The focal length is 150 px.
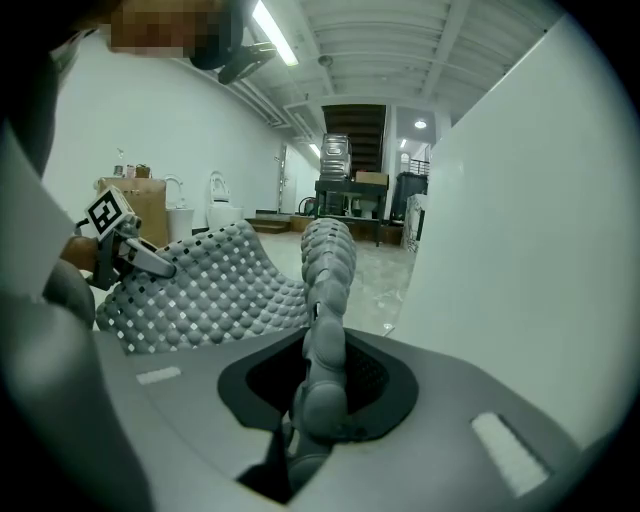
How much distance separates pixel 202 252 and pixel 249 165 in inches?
113.83

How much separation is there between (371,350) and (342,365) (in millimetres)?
19

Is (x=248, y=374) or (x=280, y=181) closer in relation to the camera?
(x=248, y=374)

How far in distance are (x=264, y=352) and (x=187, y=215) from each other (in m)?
1.779

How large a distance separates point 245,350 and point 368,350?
0.064 m

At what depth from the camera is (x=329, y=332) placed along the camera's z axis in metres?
0.081

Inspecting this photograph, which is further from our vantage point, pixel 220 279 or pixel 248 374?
pixel 220 279

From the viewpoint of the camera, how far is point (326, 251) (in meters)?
0.115

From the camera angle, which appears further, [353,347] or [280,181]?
[280,181]

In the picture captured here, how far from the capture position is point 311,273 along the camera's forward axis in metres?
0.110

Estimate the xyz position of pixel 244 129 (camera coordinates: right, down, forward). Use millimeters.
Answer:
(-1363, -2197, 2051)

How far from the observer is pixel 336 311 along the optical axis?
0.093 m

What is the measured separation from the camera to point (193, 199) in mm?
1551

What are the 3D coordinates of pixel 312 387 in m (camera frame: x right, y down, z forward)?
(-0.005, 0.070, 0.064)

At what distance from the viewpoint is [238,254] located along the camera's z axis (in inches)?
11.41

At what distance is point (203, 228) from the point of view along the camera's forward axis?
175.4 centimetres

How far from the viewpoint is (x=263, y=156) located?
264.2cm
